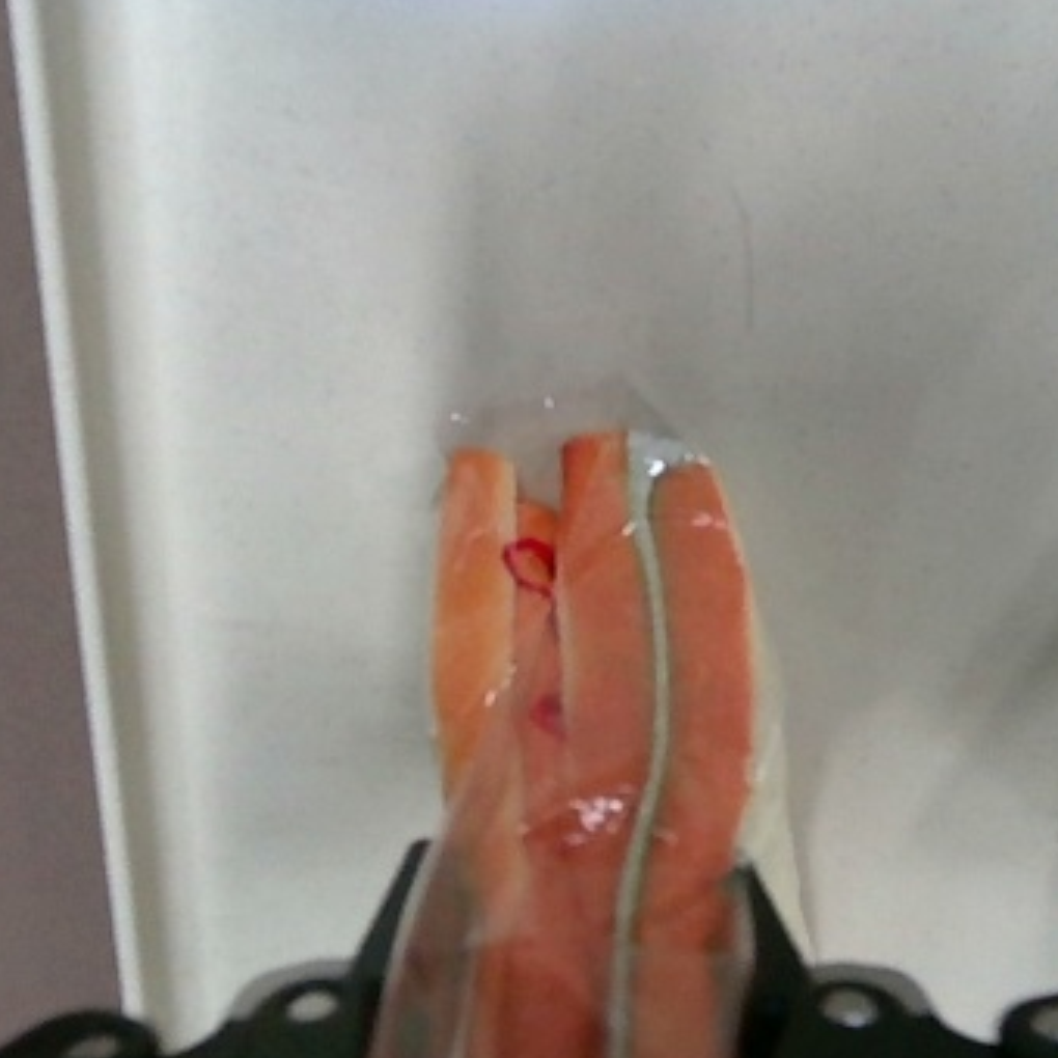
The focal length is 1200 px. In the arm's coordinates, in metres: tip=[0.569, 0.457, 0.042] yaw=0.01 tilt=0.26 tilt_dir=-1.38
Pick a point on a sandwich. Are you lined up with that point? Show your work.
Sandwich: at (592, 639)
Going straight down, the gripper lands at: (591, 895)
Gap right in the image ≈ 0.001 m
Gap up in the image ≈ 0.026 m
Image right, in the arm's axes = (cos(yaw), sin(yaw)) = (cos(0.01), sin(0.01)) = (1.000, 0.010)
Image up, in the arm's axes = (-sin(yaw), cos(yaw)) = (-0.010, 1.000)
Move = gap right · image right + gap up · image up = 0.001 · (1.000, 0.010) + 0.026 · (-0.010, 1.000) = (0.001, 0.026) m
New position = tip + move = (0.569, 0.457) + (0.001, 0.026) = (0.570, 0.483) m
Length of the move = √(0.001² + 0.026²) = 0.026 m
Lined up (within 0.02 m)? 0.026 ≥ 0.02, so no
